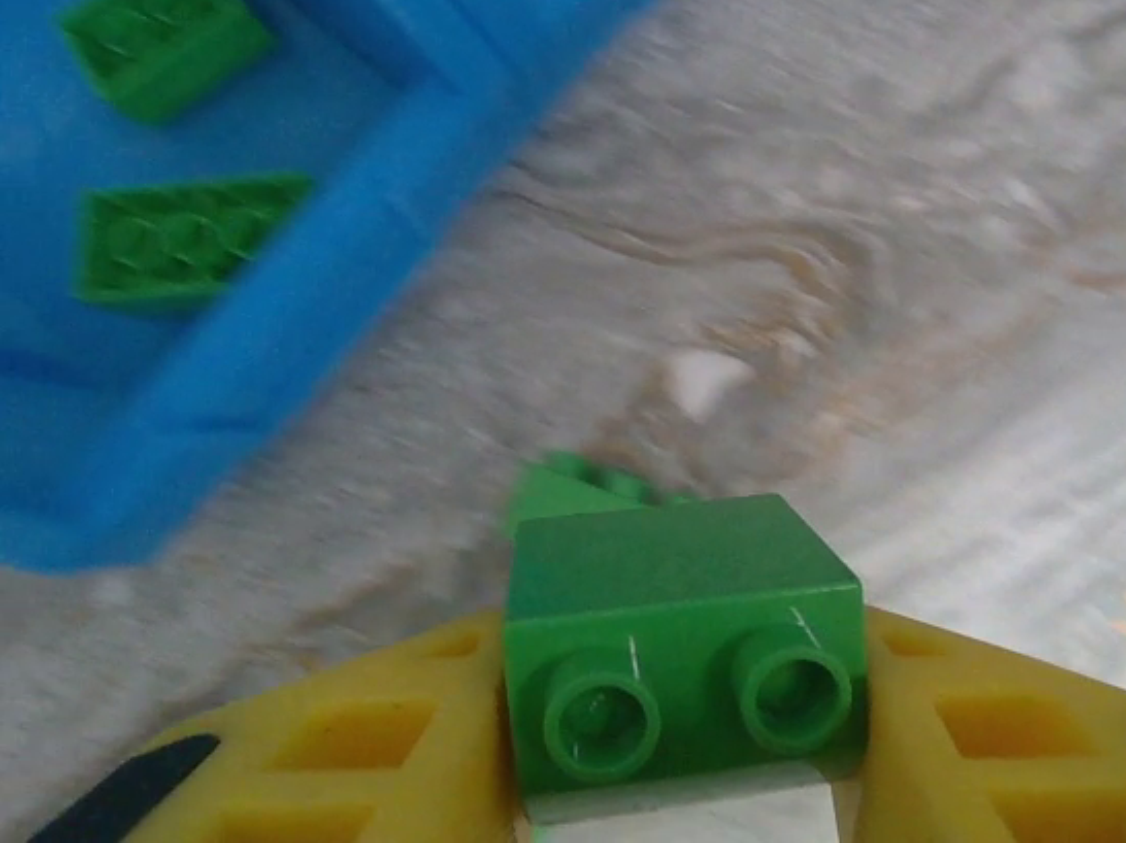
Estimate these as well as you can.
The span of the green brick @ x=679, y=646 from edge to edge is 3cm.
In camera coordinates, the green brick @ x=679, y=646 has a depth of 7cm.
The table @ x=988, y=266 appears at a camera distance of 23cm.
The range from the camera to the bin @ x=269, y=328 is 19cm.
